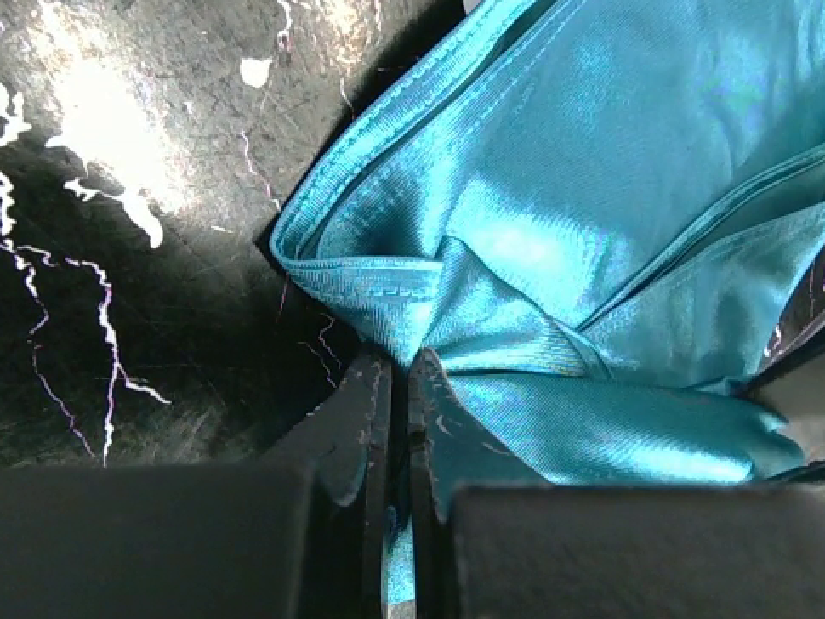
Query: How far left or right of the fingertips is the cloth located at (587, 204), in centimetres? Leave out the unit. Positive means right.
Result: 5.0
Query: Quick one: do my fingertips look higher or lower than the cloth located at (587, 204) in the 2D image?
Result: lower
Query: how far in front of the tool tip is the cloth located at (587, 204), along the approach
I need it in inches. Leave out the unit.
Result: 2.1
